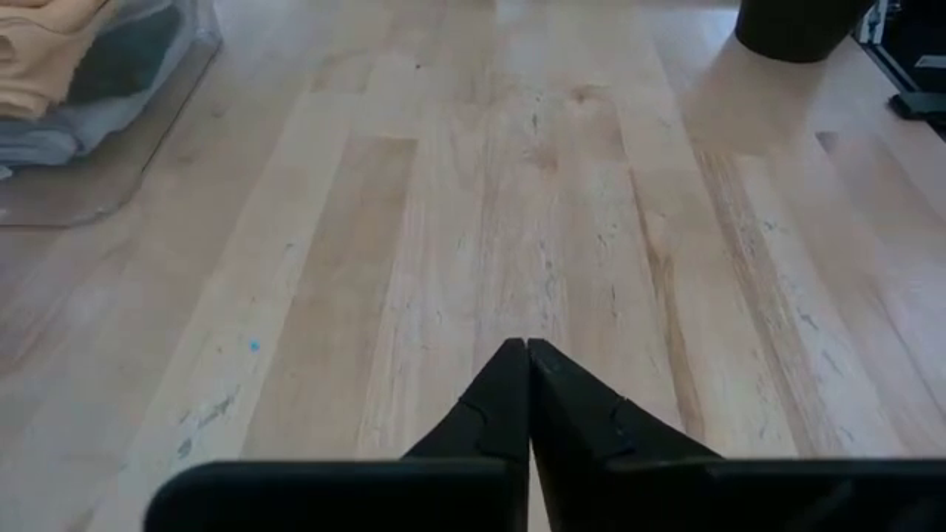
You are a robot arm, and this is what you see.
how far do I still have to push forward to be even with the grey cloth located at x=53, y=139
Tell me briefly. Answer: Around 0.187 m forward.
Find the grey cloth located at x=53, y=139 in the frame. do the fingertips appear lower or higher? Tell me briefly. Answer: The fingertips are lower in the frame.
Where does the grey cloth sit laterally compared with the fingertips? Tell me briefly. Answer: Maybe 0.257 m to the left.
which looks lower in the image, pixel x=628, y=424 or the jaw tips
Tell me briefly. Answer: Pixel x=628, y=424 is lower in the image.
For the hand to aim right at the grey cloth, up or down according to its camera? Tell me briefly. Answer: Should be up.
